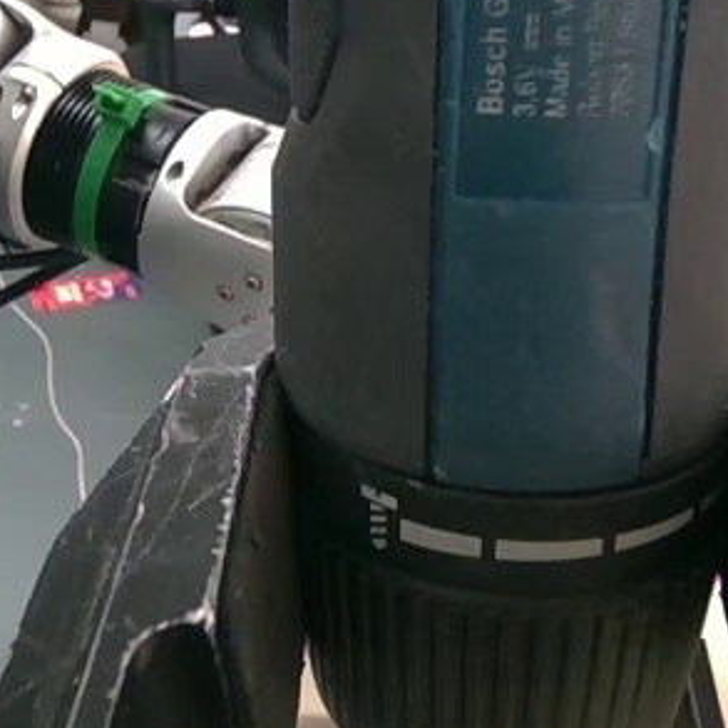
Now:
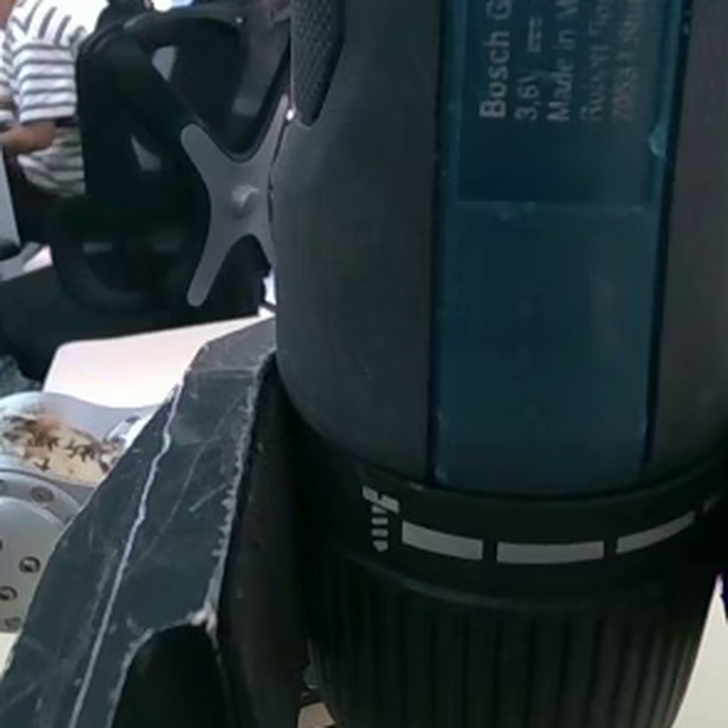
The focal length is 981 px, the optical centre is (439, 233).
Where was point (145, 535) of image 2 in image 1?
on the gripper
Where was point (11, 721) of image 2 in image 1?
on the gripper
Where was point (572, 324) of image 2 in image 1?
moved
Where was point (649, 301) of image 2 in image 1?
on the gripper
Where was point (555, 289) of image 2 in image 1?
moved
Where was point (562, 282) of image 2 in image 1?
moved
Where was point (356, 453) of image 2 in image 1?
on the gripper
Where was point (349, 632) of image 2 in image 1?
on the gripper
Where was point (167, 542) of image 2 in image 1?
on the gripper
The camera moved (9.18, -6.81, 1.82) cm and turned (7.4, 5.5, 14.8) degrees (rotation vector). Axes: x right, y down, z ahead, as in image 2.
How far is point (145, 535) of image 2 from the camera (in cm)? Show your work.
Match in image 1: it moves with the camera, so can't triangulate
Depth by eye ≈ 6.0 cm
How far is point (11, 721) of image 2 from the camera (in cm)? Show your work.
Match in image 1: it moves with the camera, so can't triangulate
Depth by eye ≈ 5.3 cm
